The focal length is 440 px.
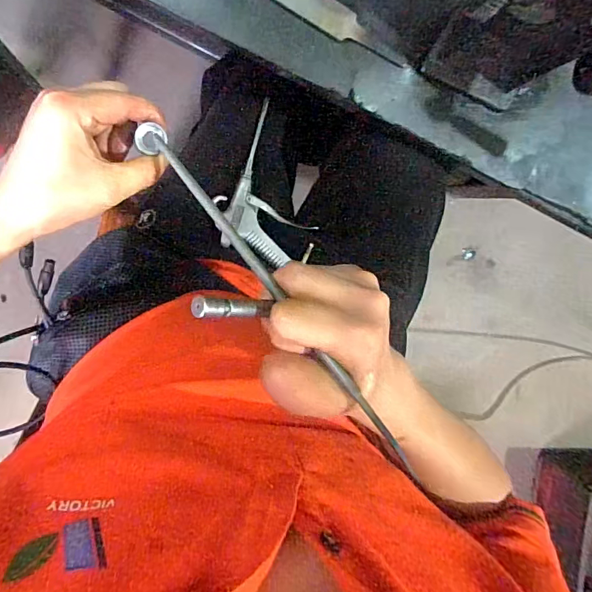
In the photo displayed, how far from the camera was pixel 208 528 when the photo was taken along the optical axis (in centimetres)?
21.9

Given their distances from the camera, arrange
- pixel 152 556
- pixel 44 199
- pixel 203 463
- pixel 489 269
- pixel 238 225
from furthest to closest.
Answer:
1. pixel 489 269
2. pixel 238 225
3. pixel 203 463
4. pixel 44 199
5. pixel 152 556

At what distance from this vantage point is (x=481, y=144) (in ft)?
1.291

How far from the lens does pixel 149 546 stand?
204 mm

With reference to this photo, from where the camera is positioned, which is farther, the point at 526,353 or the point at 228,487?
the point at 526,353

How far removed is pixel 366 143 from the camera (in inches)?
18.65

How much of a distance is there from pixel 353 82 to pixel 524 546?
0.358 m

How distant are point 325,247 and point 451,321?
0.710 meters

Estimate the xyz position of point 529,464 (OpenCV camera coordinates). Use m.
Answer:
(0.570, 0.408, 1.226)

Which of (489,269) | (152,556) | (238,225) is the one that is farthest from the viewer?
(489,269)

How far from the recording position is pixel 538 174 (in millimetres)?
410

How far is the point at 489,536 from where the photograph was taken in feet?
1.064

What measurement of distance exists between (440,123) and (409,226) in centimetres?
12.2

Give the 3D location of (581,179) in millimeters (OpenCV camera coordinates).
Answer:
(255, -108, 420)

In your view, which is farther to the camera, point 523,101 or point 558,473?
point 558,473

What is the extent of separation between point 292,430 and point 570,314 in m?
1.042

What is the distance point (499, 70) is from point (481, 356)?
901 mm

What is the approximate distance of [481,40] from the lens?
34.9 centimetres

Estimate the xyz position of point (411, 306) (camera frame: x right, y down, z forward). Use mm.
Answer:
(124, 8, 504)

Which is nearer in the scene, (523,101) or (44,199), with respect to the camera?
(44,199)

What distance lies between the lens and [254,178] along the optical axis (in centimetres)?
49.5

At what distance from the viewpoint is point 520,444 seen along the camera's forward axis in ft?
4.095

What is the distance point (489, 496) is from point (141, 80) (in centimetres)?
90.3
